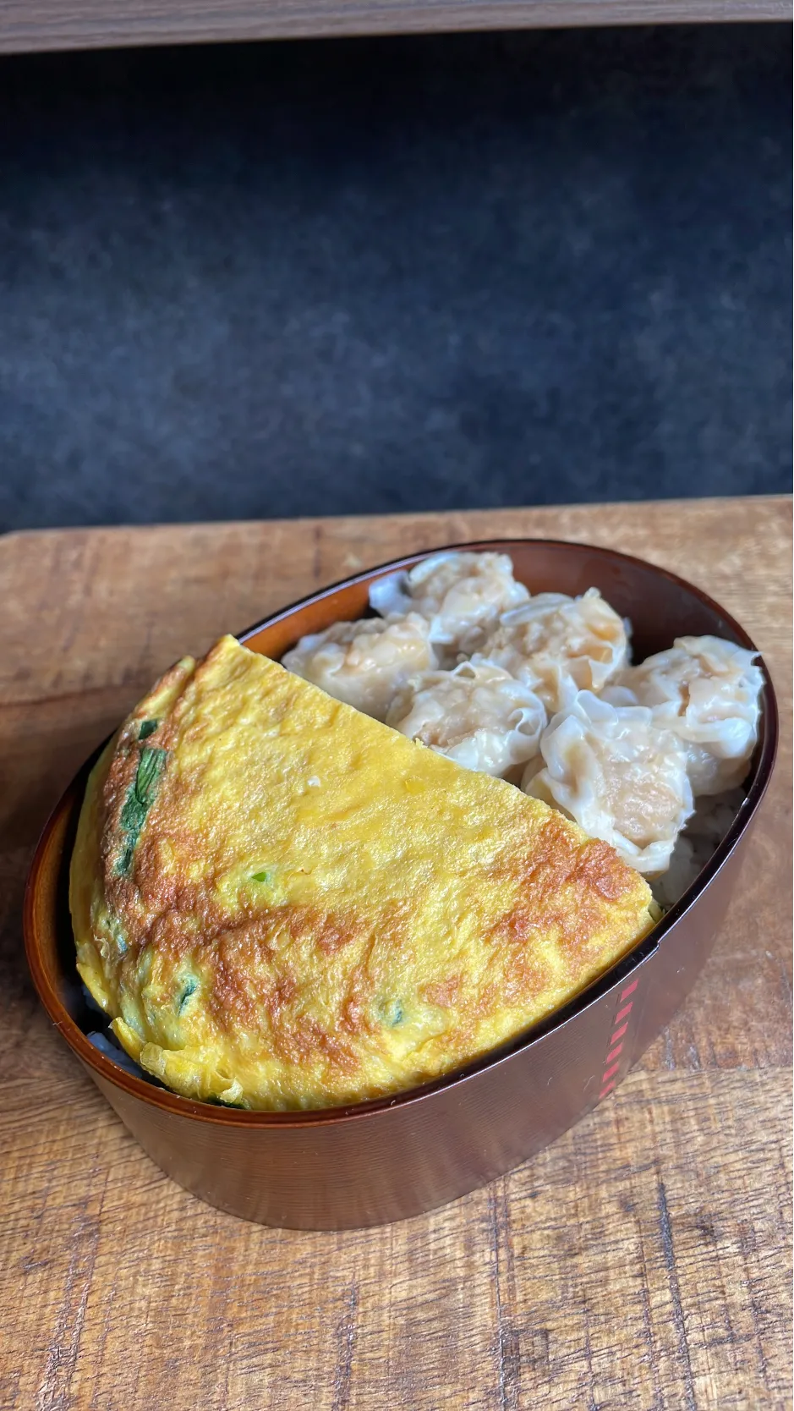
The oval lacquered bento box and pixel (209, 12): which is further from the camera?
Answer: Pixel (209, 12).
Distance of the shumai dumpling at pixel (616, 779) from camera < 200mm? Answer yes or no.
Answer: No.
How far is it from the brown bento box rim at pixel (502, 1050) over to the shumai dumpling at pixel (616, 779)?
Answer: About 75mm.
What's the distance from my viewpoint to the folded omelette?
Answer: About 326mm.
